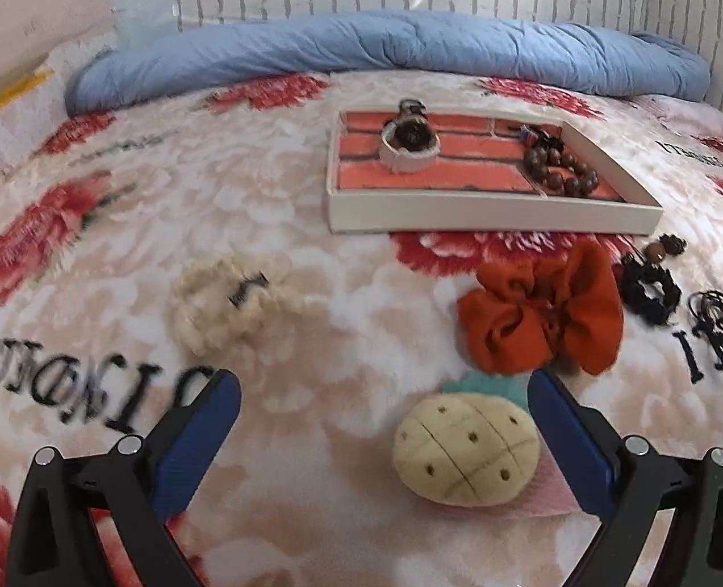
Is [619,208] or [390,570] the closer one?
[390,570]

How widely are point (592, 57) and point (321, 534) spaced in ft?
3.506

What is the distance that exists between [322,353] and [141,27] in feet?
4.620

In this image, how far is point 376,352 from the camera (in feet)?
0.641

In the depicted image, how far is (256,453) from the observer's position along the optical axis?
15.3cm

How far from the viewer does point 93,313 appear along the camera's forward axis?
21.1 centimetres

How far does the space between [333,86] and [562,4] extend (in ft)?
3.415

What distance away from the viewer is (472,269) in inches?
9.45

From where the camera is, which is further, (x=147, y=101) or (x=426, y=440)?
(x=147, y=101)

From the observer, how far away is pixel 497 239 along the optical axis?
10.39 inches

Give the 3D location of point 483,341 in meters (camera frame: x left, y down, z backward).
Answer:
(-0.064, 0.026, -0.176)

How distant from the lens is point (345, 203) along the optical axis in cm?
24.5

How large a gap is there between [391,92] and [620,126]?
467 millimetres

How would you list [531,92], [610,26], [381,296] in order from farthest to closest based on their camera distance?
[610,26] → [531,92] → [381,296]

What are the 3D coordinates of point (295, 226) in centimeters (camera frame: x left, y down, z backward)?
(5.4, -5.3, -27.5)

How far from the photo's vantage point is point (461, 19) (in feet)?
2.264

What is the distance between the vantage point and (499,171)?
337mm

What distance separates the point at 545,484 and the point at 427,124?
0.341 m

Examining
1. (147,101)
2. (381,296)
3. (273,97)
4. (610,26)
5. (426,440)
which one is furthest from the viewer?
(610,26)

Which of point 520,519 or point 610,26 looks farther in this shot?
point 610,26

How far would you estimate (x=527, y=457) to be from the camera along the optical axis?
11.1cm

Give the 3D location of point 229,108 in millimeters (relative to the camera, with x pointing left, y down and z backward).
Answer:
(240, -324, -533)

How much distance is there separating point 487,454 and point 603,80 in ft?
3.286
